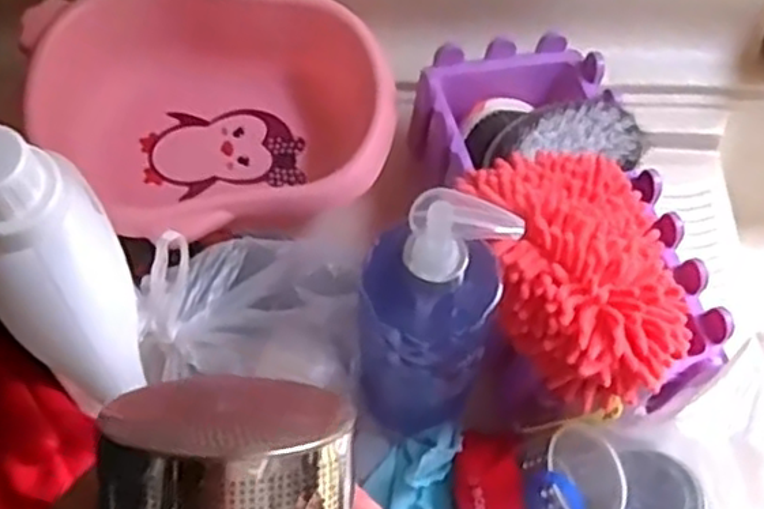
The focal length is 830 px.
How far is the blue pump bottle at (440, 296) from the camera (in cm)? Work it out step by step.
Opposite edges: (465, 192), (386, 431)
Physical span ≈ 16.1 cm
Apparent span = √((465 - 386)² + (431 - 192)²) = 252 px
Depth = focal length · physical span / apparent span = 830 · 16.1 / 252 = 53.0 cm
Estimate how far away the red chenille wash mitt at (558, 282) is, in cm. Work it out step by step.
Opposite edges: (517, 154), (624, 409)
Physical span ≈ 18.8 cm
Apparent span = √((624 - 517)² + (409 - 154)²) = 277 px
Depth = focal length · physical span / apparent span = 830 · 18.8 / 277 = 56.3 cm
